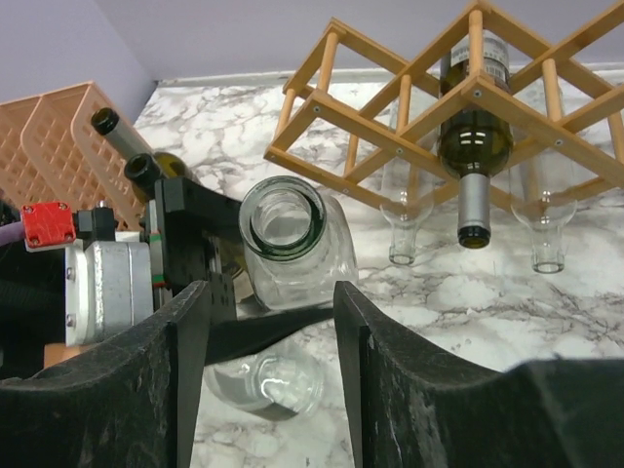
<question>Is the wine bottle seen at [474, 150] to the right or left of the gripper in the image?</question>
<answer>right</answer>
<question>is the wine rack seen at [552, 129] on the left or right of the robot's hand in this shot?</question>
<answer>right</answer>
